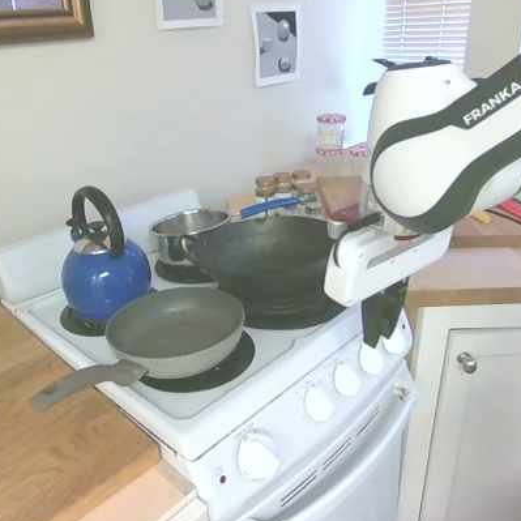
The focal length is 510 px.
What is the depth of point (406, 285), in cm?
64.8
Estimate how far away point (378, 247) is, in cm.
56.8
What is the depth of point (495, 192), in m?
0.434
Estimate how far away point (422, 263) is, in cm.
63.7
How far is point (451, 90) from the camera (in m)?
0.492
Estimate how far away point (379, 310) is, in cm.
63.0
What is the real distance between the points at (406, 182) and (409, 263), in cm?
22.3
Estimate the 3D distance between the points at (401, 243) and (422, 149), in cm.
20.8
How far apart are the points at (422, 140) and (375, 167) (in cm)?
5.0
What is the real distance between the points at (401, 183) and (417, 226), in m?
0.045
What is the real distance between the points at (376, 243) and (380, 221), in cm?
2.6
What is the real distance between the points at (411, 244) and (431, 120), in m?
0.237
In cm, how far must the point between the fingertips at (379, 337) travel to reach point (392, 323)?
2.7
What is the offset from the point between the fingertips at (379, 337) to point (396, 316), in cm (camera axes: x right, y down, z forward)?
1.7, -3.0, -1.5
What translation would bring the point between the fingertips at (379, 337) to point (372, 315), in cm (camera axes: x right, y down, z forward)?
-2.1, -3.5, -3.6
